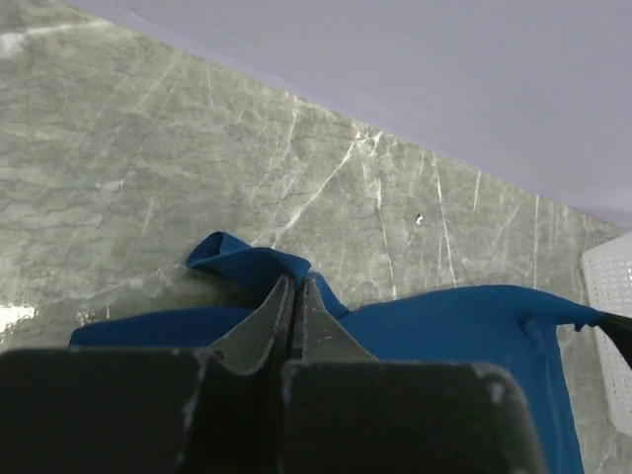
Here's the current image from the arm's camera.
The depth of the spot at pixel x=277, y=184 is 330 millimeters.
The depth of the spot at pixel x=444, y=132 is 430 millimeters.
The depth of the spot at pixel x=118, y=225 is 254 millimeters.
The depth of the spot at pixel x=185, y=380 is 34 millimeters.
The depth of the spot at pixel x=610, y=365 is 585 millimeters.
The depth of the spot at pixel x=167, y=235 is 270 millimeters.
